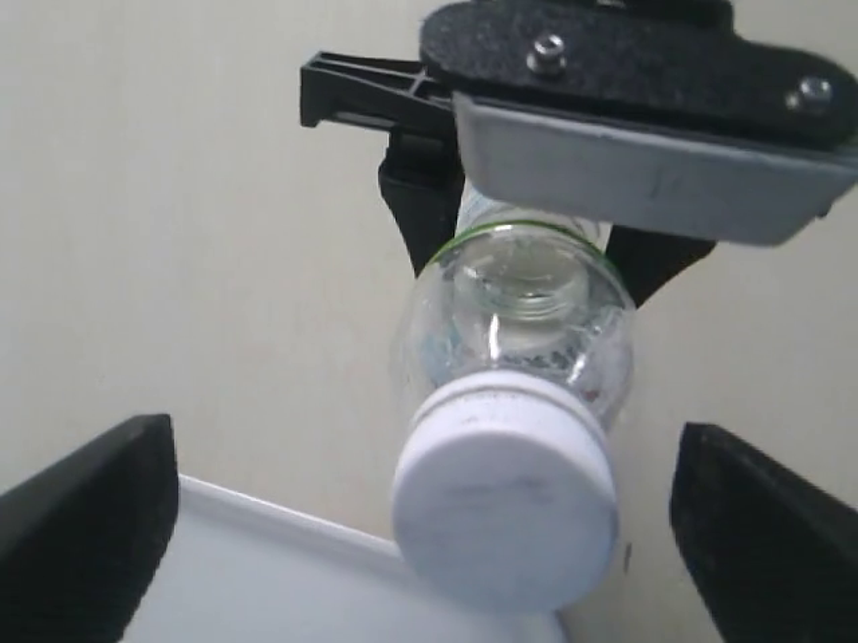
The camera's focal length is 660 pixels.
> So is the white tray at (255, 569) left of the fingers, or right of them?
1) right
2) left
2
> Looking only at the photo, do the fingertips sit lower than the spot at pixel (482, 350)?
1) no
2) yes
2
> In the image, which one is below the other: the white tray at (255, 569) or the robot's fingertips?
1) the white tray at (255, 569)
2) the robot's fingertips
1
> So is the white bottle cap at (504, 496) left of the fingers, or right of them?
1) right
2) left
1
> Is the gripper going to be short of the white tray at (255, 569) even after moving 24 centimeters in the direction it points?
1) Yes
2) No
2
